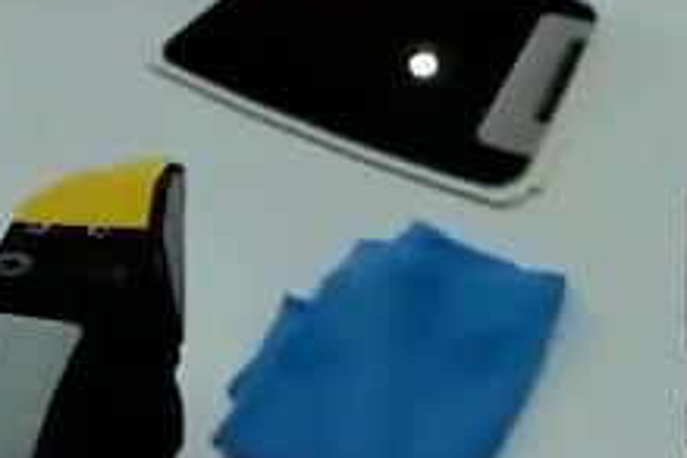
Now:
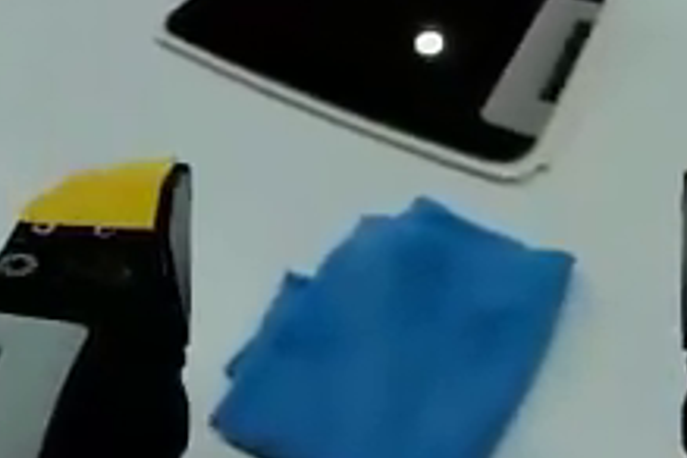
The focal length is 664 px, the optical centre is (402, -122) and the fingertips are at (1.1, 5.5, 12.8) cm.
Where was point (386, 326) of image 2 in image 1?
[382, 345]
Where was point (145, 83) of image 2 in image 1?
[141, 104]
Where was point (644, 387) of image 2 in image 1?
[637, 403]
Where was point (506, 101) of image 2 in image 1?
[501, 122]
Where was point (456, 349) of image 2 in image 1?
[451, 369]
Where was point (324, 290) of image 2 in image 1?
[322, 312]
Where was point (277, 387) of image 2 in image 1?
[277, 405]
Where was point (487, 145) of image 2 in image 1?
[481, 169]
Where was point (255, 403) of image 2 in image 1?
[256, 421]
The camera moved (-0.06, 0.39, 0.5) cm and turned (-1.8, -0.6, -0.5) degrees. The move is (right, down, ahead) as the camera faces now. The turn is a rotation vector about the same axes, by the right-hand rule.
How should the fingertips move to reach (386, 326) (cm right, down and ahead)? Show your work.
Same point in image 1: (382, 345)
Lens distortion: too large to triangulate
Estimated depth: about 19.9 cm
Right of the camera: about -0.6 cm
Down from the camera: about 16.2 cm
From the fingertips = (right, down, depth) - fingertips = (-0.6, 16.2, 19.9) - (1.1, 5.5, 12.8) = (-1.7, 10.7, 7.1) cm
Between the fingers? no
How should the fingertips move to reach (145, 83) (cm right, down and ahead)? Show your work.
Same point in image 1: (141, 104)
Lens distortion: too large to triangulate
Estimated depth: about 33.6 cm
Right of the camera: about -14.2 cm
Down from the camera: about 11.4 cm
From the fingertips = (right, down, depth) - fingertips = (-14.2, 11.4, 33.6) - (1.1, 5.5, 12.8) = (-15.3, 5.9, 20.8) cm
Between the fingers? no
